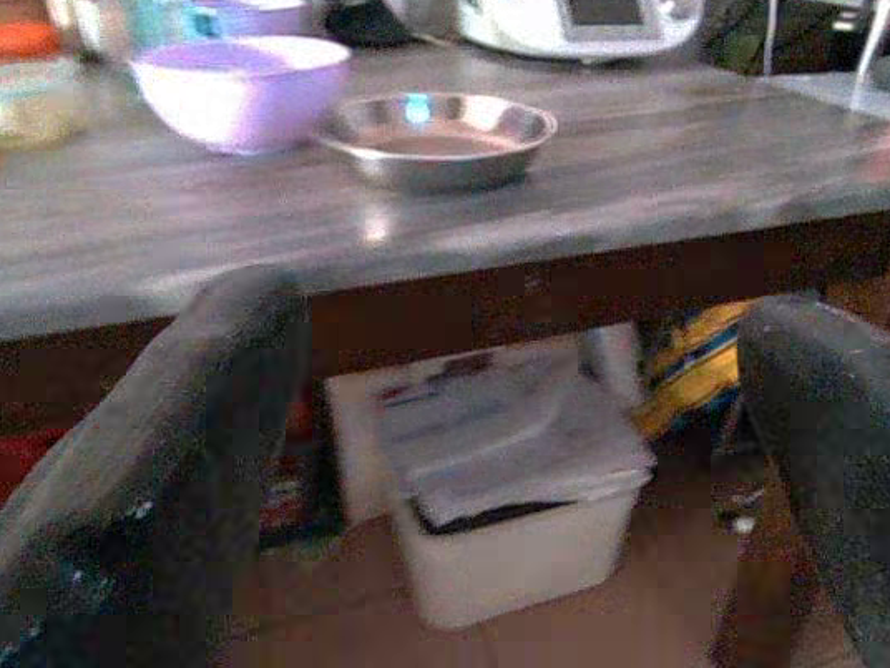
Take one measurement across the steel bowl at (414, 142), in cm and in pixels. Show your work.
Real span ≈ 13.3 cm
Endpoints: (324, 142), (543, 142)
Span in pixels = 543 - 324 = 219 px
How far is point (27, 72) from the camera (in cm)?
48.6
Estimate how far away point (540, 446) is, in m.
0.863
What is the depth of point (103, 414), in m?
0.065
